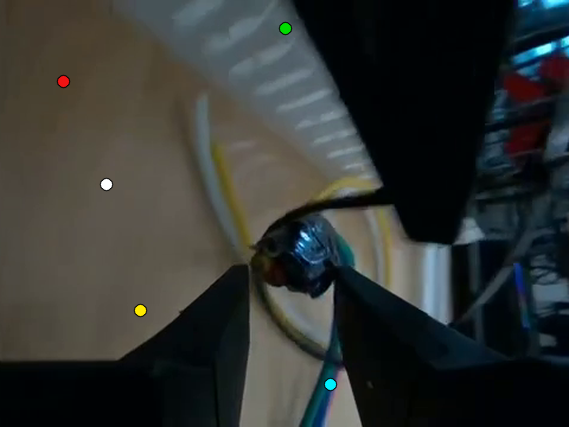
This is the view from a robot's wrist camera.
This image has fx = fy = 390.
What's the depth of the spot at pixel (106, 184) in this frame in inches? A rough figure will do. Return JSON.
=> {"answer_in": 5}
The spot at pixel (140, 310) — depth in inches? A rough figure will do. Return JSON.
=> {"answer_in": 5}
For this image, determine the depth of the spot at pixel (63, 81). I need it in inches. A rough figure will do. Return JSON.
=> {"answer_in": 4}
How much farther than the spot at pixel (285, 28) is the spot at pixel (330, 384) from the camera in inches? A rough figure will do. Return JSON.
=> {"answer_in": 3}
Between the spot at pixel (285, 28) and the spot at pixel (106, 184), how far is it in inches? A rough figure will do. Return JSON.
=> {"answer_in": 3}
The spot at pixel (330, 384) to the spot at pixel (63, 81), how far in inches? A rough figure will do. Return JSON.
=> {"answer_in": 7}
